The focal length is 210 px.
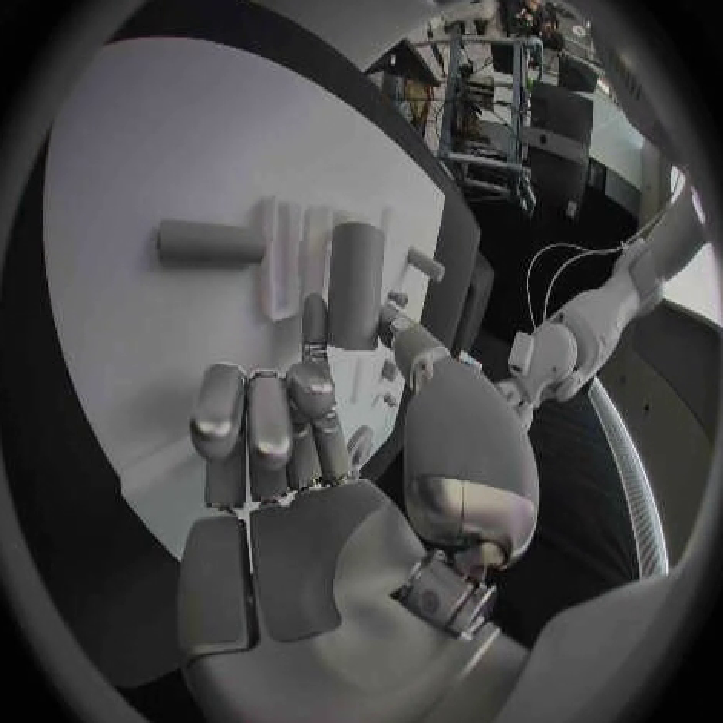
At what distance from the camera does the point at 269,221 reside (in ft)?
0.305

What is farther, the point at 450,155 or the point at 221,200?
the point at 450,155

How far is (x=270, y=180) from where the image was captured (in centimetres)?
8.9

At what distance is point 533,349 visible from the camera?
259 mm

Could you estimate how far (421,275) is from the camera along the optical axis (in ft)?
0.875

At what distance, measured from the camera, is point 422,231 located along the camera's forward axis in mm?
232

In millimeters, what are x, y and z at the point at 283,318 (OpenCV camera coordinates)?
(-52, -23, 130)

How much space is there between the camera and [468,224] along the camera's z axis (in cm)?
40.6

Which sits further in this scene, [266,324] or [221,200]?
[266,324]

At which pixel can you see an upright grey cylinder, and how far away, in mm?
[355,278], 115 mm

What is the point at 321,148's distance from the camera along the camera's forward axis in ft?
0.336

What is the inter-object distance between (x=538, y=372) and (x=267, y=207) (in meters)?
0.364

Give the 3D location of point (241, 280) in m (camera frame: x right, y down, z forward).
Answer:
(-0.066, -0.036, 0.099)

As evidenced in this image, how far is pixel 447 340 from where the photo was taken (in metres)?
0.541

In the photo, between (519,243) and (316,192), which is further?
(519,243)

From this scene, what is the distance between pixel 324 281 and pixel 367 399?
0.155m

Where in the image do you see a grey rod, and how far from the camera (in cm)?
[204, 240], 6.8 cm

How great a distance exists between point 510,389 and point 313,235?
0.342m

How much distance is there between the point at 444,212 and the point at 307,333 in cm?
27.9
